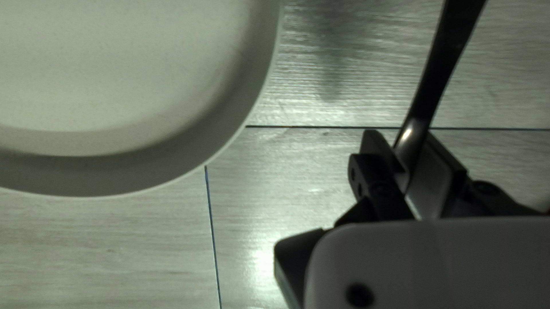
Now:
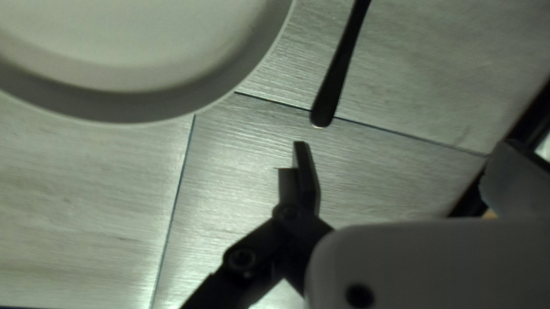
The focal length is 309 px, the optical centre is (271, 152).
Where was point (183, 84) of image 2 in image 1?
[179, 133]
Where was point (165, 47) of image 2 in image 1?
[144, 100]
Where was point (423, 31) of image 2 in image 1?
out of view
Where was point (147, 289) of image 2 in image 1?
[213, 305]
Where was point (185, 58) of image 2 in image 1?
[172, 106]
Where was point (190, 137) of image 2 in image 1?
[207, 180]
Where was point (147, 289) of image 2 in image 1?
[214, 305]
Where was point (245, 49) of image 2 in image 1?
[237, 82]
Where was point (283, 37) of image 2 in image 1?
[284, 51]
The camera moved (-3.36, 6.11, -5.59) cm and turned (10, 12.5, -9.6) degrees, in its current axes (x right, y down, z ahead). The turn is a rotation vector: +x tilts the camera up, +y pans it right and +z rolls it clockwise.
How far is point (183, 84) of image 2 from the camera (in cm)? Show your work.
Same point in image 1: (179, 133)
Lens distortion: small
Corrected for the turn = (179, 133) rotated by (-10, -12.5, 9.6) degrees = (100, 165)
Parallax in x = 100 - 183 = -83 px
Pixels from centre = 100 - 271 = -171 px
Depth = (focal length × move right - pixels from centre × move ahead) / parallax = (309 × (-3.36) - (-171) × (-5.59)) / (-83) = (-1038.24 - 955.89) / (-83) = -1994.13 / (-83) = 24.0 cm
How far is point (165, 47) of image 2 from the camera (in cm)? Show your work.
Same point in image 1: (144, 100)
Lens distortion: small
Corrected for the turn = (144, 100) rotated by (-10, -12.5, 9.6) degrees = (68, 123)
Parallax in x = 68 - 165 = -97 px
Pixels from centre = 68 - 271 = -203 px
Depth = (focal length × move right - pixels from centre × move ahead) / parallax = (309 × (-3.36) - (-203) × (-5.59)) / (-97) = (-1038.24 - 1134.77) / (-97) = -2173.01 / (-97) = 22.4 cm
